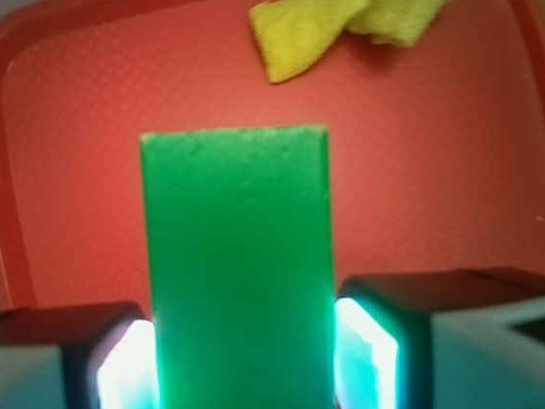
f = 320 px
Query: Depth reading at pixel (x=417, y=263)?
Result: 8.6 in
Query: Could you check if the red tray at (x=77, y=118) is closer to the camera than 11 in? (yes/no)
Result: yes
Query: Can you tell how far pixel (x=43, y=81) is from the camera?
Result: 8.0 in
